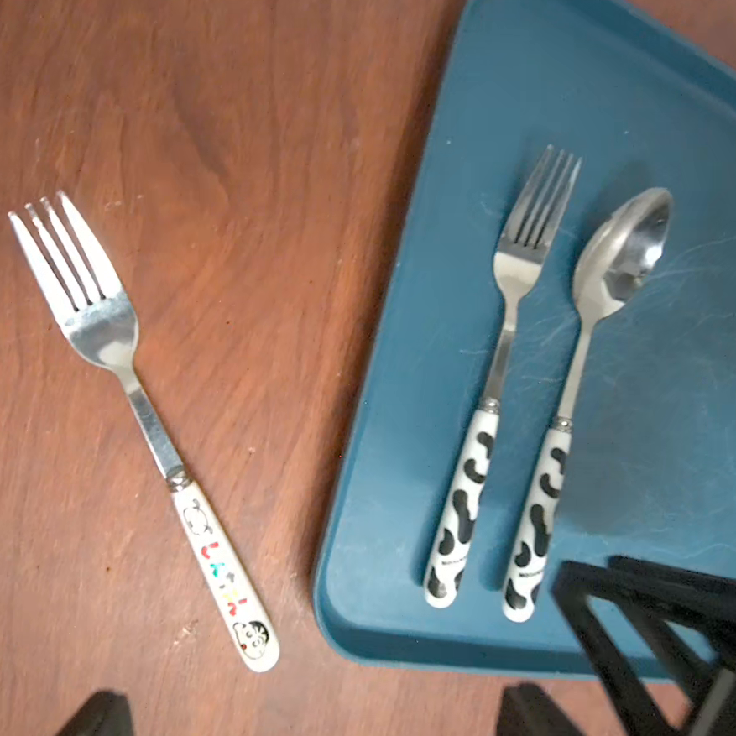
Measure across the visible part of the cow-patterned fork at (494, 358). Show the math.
Actual span ≈ 18.3 cm
Edge pixels: (426, 597), (554, 149)
Span in pixels = √((554 - 426)² + (597 - 149)²) = 466 px
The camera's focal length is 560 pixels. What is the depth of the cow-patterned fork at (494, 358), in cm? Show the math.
Distance = focal length × actual span / span in pixels = 560 × 18.3 / 466 = 22.0 cm
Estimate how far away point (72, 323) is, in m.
0.187
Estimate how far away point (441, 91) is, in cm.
20.7
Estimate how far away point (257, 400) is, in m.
0.214
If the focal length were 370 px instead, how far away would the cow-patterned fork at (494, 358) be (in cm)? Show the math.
Distance = focal length × actual span / span in pixels = 370 × 18.3 / 466 = 14.5 cm
